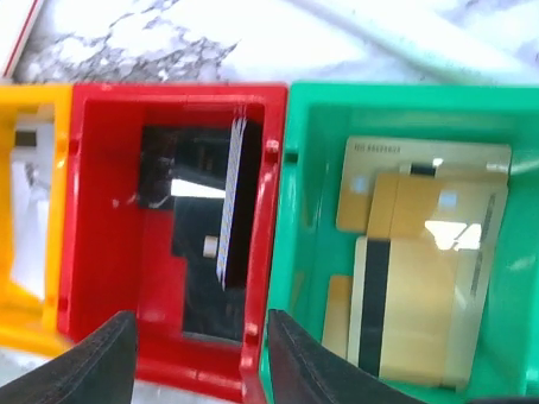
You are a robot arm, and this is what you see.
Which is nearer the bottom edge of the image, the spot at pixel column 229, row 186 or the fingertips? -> The fingertips are closer to the bottom edge than the spot at pixel column 229, row 186.
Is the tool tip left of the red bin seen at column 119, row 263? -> Nope.
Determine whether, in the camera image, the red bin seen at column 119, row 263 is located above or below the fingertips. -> The red bin seen at column 119, row 263 appears above the fingertips in the camera image.
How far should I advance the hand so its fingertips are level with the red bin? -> The red bin: 11.5 centimetres.
